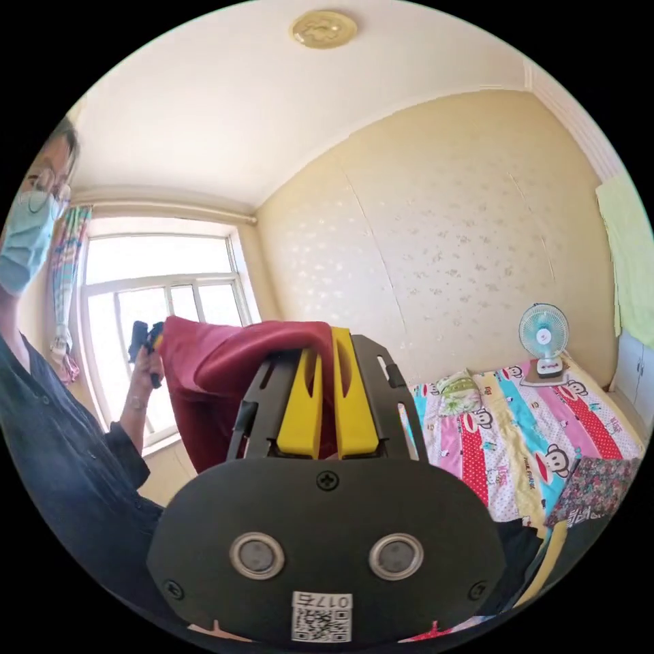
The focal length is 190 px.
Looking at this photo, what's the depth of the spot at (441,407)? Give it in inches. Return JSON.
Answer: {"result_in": 46.9}
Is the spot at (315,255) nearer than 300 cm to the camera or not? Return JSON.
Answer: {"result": true}
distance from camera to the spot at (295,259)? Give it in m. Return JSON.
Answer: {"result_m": 2.153}
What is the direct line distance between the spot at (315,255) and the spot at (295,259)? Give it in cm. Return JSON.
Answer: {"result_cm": 29.8}
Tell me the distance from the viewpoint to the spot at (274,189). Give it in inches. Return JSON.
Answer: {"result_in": 83.8}
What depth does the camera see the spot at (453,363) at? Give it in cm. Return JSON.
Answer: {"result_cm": 142.7}
